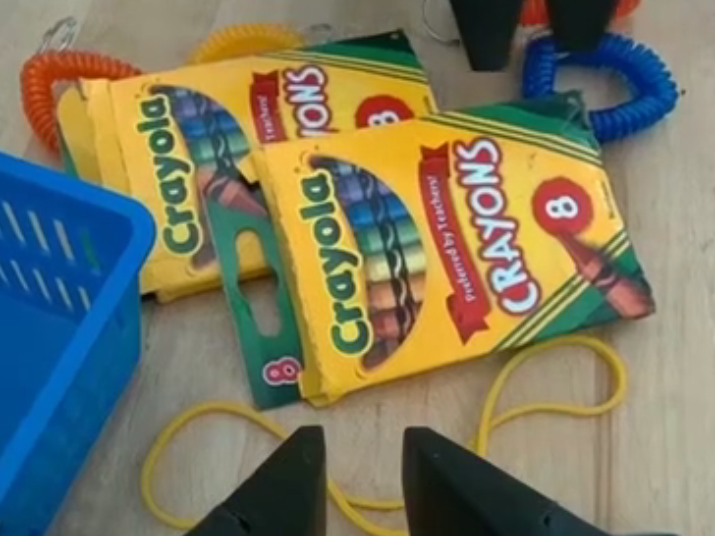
(1) Facing the same way as the lens, would the orange coil @ 55,65 be off to your right or left?
Solution: left
(2) Reading across the image the way English is read, which one comes later, the blue coil @ 623,55 or the yellow cardboard crayon pack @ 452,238?
Solution: the blue coil
(3) To tow the orange coil @ 55,65 toward the nearer side edge of the picture, do you pull it left?
Solution: yes
(4) Pulling a string tight with the yellow cardboard crayon pack as the anchor and the blue coil @ 623,55 as the far end, which way does it stretch in the image, left or right?
Solution: right
